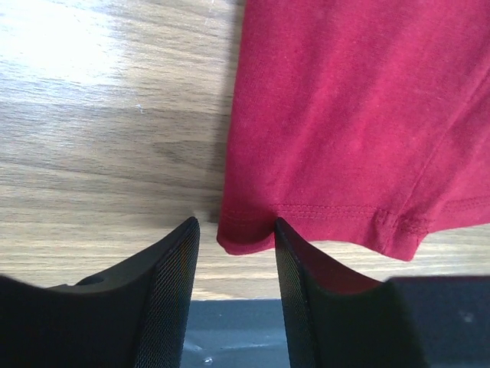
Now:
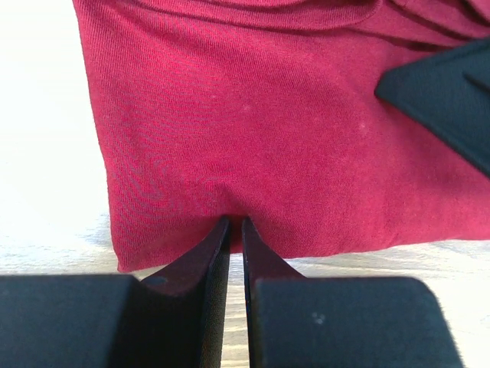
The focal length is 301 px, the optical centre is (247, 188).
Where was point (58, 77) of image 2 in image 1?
out of view
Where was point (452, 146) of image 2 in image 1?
moved
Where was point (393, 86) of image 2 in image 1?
moved
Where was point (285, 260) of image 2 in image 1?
on the gripper
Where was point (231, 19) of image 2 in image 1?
out of view
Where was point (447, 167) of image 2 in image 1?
out of view
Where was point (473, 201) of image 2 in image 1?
out of view
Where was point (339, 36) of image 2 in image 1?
out of view
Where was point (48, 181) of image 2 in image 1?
out of view
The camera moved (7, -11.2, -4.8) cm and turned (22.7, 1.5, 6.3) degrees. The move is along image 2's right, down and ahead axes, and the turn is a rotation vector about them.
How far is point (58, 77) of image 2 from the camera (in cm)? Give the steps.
In image 1: out of view, so can't triangulate
Depth ~ 12.0 cm
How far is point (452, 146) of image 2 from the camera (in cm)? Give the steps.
In image 1: it moved, so can't triangulate
Depth ~ 11.7 cm
